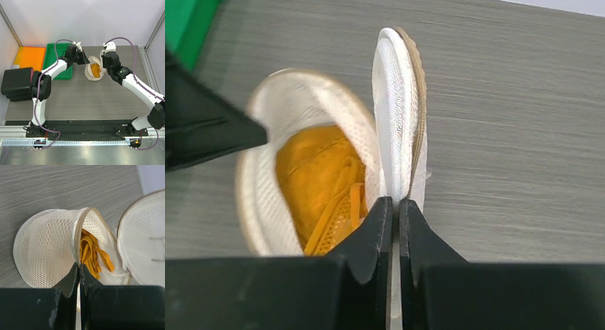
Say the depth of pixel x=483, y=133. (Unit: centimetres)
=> 43.4 cm.
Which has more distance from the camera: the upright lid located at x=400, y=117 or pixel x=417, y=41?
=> Pixel x=417, y=41.
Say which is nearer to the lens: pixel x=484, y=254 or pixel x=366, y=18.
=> Pixel x=484, y=254.
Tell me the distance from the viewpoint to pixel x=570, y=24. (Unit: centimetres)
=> 49.6 cm.
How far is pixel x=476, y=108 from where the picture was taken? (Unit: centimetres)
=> 44.4 cm.
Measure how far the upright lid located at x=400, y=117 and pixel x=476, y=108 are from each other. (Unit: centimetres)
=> 31.3 cm.
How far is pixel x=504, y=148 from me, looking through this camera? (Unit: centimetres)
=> 42.8 cm.
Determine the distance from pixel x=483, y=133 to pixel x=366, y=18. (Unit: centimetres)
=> 21.8 cm.
